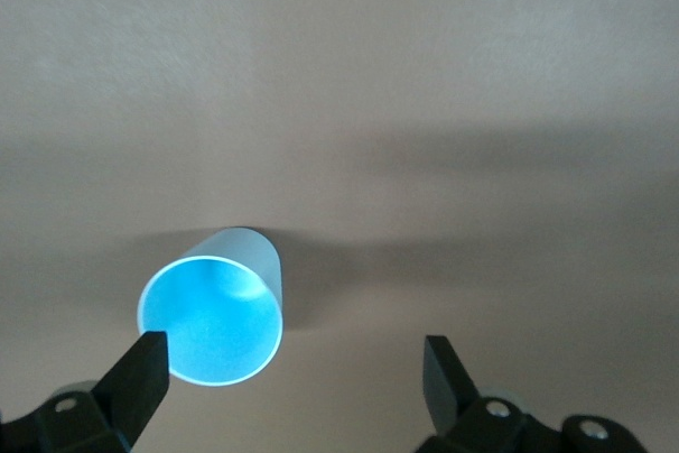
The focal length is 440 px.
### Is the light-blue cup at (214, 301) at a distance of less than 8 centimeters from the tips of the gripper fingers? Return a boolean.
False

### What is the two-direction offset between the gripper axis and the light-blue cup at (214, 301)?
6.6 centimeters left, 2.3 centimeters down

